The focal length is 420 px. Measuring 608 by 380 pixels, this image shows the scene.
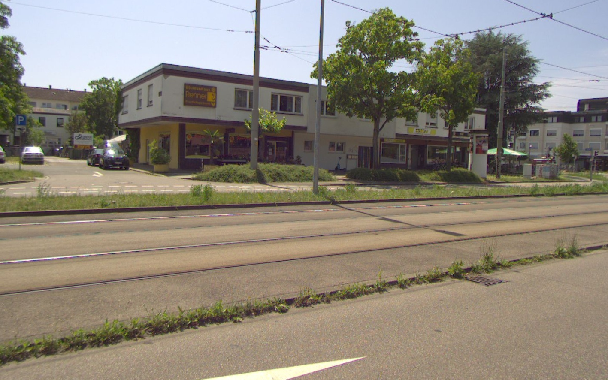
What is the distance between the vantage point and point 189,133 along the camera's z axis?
36.3m

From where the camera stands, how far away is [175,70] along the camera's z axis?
90.3 feet

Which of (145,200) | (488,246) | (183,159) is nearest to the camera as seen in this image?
(488,246)

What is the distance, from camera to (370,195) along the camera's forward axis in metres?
14.8

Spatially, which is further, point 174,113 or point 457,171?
point 457,171

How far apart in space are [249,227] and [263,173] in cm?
1547

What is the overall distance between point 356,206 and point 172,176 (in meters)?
11.9

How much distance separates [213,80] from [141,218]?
22.5m

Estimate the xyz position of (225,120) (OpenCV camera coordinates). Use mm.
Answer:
(-5989, -5069, 31540)

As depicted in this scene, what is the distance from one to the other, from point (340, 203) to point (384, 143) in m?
35.2

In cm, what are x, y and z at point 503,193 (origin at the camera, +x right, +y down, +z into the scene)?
(845, 12, 1886)

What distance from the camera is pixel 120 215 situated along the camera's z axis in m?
8.63

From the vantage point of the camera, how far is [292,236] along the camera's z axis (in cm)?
763

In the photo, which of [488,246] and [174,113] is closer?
[488,246]

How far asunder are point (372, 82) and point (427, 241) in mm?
20408

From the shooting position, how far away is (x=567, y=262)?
6.89 metres

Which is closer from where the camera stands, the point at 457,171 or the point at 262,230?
the point at 262,230

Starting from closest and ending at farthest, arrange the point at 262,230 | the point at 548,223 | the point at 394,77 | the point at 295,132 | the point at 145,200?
the point at 262,230, the point at 145,200, the point at 548,223, the point at 394,77, the point at 295,132

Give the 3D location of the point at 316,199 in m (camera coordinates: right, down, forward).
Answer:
(0.35, 0.28, 13.19)

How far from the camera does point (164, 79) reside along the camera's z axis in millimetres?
27259

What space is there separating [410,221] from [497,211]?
171 inches

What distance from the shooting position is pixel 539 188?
838 inches

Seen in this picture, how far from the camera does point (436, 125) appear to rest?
4390cm
